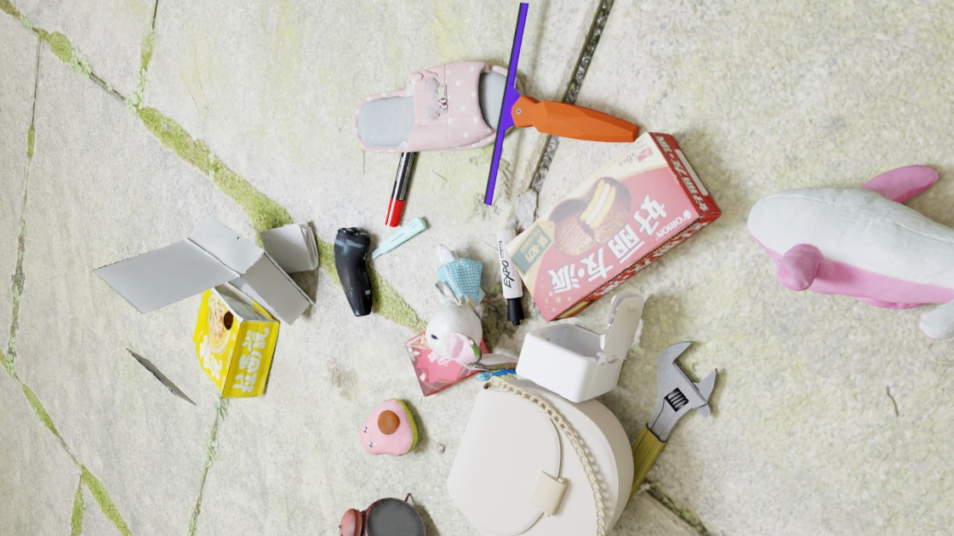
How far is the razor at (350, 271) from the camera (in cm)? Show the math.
Edges: (352, 227), (356, 316)
Physical size across the view ≈ 13.8 cm
Size in pixels = √((356 - 352)² + (316 - 227)²) = 89 px
Focal length ≈ 780 px
Depth = focal length × physical size / size in pixels = 780 × 13.8 / 89 = 120.9 cm
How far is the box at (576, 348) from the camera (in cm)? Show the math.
Edges: (515, 370), (641, 315)
Physical size across the view ≈ 16.0 cm
Size in pixels = √((641 - 515)² + (370 - 315)²) = 137 px
Depth = focal length × physical size / size in pixels = 780 × 16.0 / 137 = 91.1 cm
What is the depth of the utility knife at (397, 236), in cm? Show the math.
Edges: (371, 254), (426, 220)
Physical size across the view ≈ 9.6 cm
Size in pixels = √((426 - 371)² + (254 - 220)²) = 65 px
Depth = focal length × physical size / size in pixels = 780 × 9.6 / 65 = 115.2 cm
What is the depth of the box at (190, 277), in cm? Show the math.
Edges: (94, 272), (302, 289)
Physical size across the view ≈ 32.7 cm
Size in pixels = √((302 - 94)² + (289 - 272)²) = 209 px
Depth = focal length × physical size / size in pixels = 780 × 32.7 / 209 = 122.0 cm
